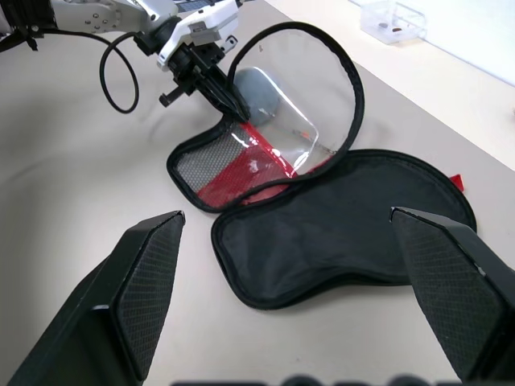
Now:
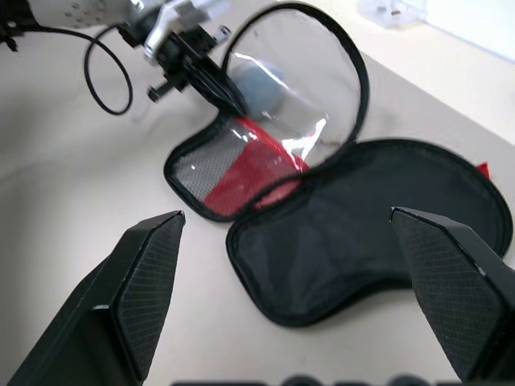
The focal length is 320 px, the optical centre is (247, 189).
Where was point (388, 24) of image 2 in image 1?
[389, 40]
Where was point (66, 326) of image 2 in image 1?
on the gripper
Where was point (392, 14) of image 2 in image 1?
[393, 30]
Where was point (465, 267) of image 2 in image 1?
on the gripper
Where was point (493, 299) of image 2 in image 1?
on the gripper
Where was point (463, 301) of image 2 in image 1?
on the gripper
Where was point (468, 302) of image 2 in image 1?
on the gripper
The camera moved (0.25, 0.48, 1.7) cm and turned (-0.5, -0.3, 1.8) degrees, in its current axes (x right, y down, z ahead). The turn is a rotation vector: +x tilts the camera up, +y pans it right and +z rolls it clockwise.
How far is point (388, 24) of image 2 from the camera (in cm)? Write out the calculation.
In image 1: (389, 40)
Lens distortion: small
With the camera's turn undone = (389, 40) rotated by (0.5, 0.3, -1.8) degrees = (387, 32)
Shift in y = 32 - 24 = 8 px, too small to triangulate
Estimated depth ≈ 62.2 cm
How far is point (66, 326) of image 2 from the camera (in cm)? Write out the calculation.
In image 1: it moves with the camera, so can't triangulate
Estimated depth ≈ 5.5 cm
